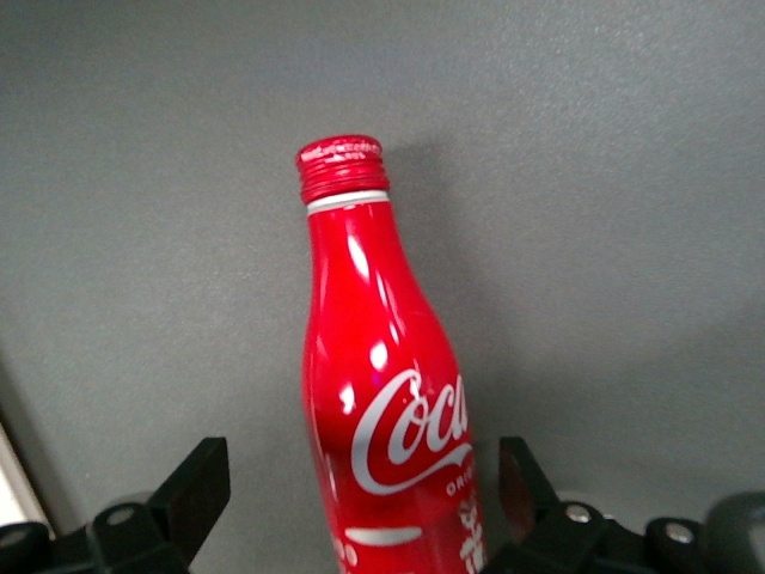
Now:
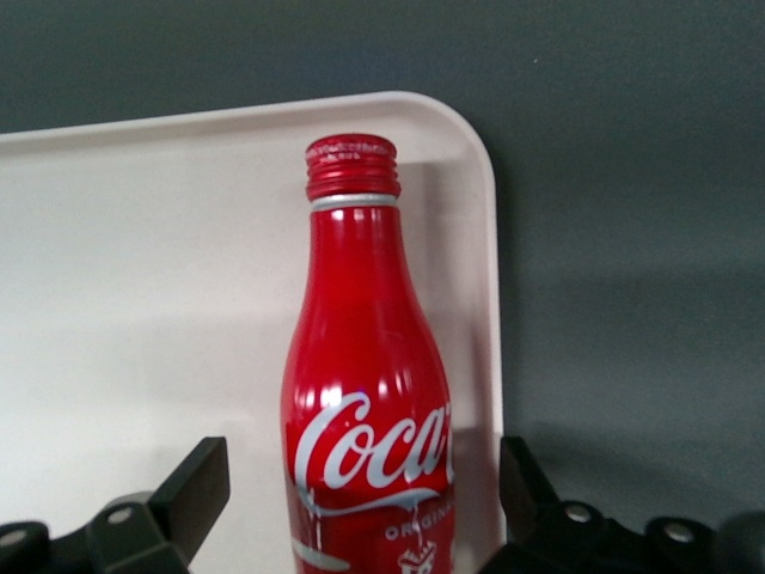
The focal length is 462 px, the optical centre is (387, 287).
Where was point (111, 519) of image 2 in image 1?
on the gripper
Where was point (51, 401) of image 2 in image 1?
out of view
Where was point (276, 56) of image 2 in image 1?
out of view
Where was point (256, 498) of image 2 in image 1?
out of view
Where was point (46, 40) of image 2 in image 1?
out of view
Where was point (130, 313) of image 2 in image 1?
out of view
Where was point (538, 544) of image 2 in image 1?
on the gripper
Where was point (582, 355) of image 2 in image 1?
out of view
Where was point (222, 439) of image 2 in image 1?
on the gripper
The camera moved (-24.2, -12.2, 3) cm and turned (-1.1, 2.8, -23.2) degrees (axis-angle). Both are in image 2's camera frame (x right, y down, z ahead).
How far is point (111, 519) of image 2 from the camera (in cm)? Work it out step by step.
Match in image 1: it moves with the camera, so can't triangulate
Depth by eye ≈ 9.4 cm
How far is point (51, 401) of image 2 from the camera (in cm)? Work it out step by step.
Match in image 1: out of view, so can't triangulate
Depth by eye ≈ 19.8 cm
